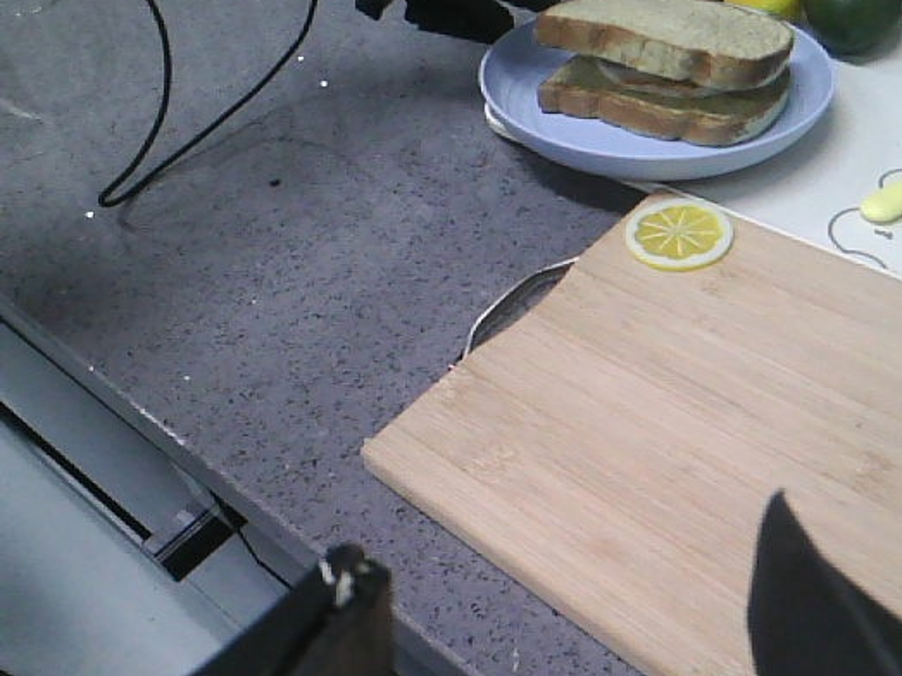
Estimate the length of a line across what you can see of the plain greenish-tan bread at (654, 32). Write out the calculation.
Actual size ≈ 14.7 cm
Edges: (545, 10), (787, 59)
Size in pixels = sqrt((787 - 545)^2 + (59 - 10)^2) = 247 px
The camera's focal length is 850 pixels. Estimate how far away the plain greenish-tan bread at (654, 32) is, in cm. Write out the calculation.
Distance = focal length * actual size / size in pixels = 850 * 14.7 / 247 = 50.6 cm
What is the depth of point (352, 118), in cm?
60.3
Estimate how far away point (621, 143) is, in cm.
52.5
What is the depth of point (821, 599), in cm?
9.2
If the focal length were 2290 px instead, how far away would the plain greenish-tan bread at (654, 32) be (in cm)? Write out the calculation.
Distance = focal length * actual size / size in pixels = 2290 * 14.7 / 247 = 136.3 cm
